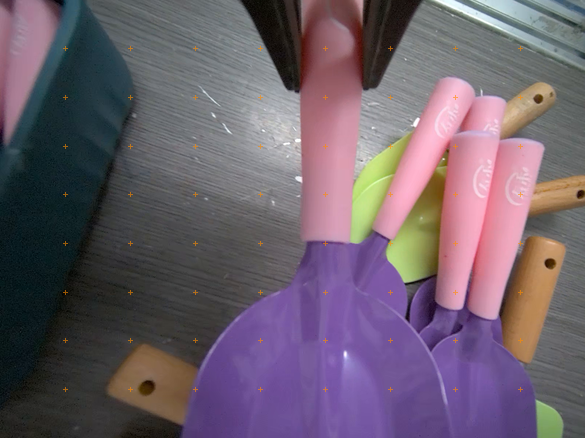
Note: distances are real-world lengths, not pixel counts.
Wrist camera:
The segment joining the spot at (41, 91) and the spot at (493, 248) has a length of 0.23 metres.
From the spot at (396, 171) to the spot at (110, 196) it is 0.18 metres.
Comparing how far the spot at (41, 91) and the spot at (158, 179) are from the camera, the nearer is the spot at (41, 91).
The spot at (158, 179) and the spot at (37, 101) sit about 0.07 metres from each other.
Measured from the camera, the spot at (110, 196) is 0.18 metres away.
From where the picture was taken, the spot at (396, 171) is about 0.15 metres away.
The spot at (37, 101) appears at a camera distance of 0.12 metres.
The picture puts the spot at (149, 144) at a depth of 0.18 metres.
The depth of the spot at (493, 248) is 0.13 metres.
